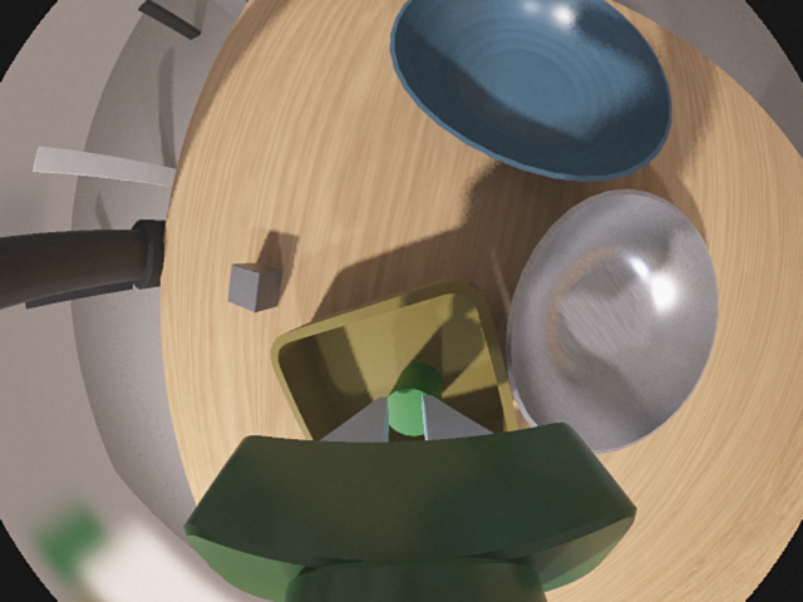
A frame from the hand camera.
How much left-right adjustment before the fingers are lined up with the bowl at column 537, row 83?
(a) 101 mm to the left
(b) 101 mm to the right
(b)

I'm trying to aim at the tray at column 390, row 345 — tell me the sideways and up/down shift.
10 mm to the left, 15 mm up.

I need the distance between the fingertips and the surface at column 252, row 419.
(a) 202 mm
(b) 106 mm
(a)

Is the bowl at column 612, row 320 to the gripper's left or to its right?
(a) right
(b) left
(a)

For this image, determine the depth of the bowl at column 612, row 320.
(a) 316 mm
(b) 170 mm
(c) 91 mm
(b)

